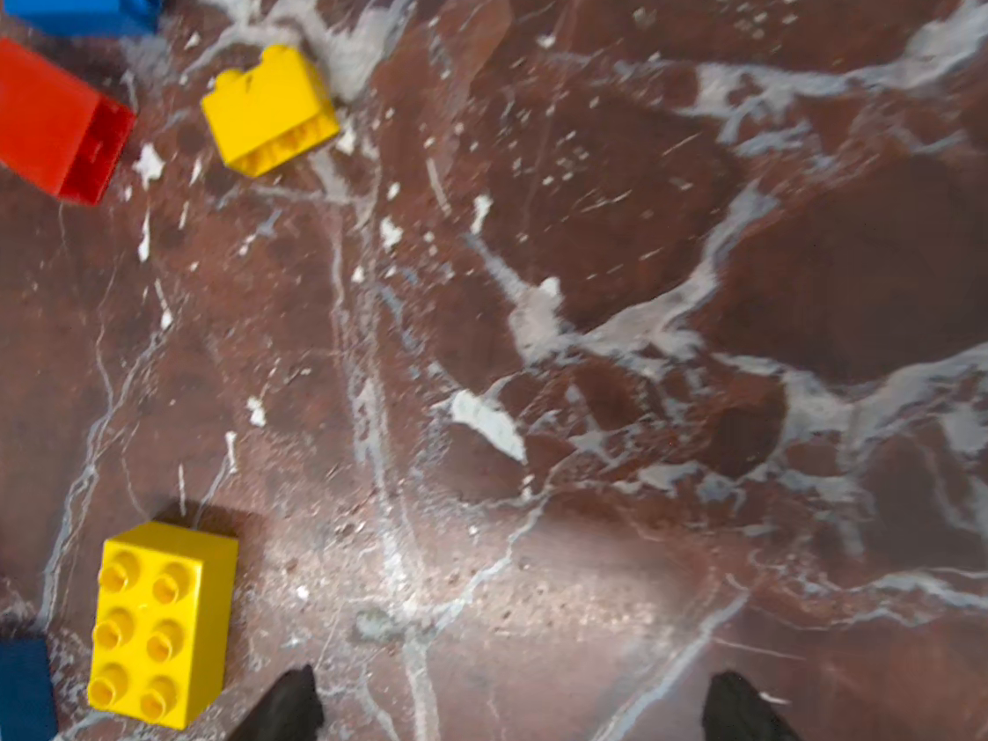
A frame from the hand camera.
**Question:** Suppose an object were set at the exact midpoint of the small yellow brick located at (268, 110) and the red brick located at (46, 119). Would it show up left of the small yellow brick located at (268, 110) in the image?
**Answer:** yes

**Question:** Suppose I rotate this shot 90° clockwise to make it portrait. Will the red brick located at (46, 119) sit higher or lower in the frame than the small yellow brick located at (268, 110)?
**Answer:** higher

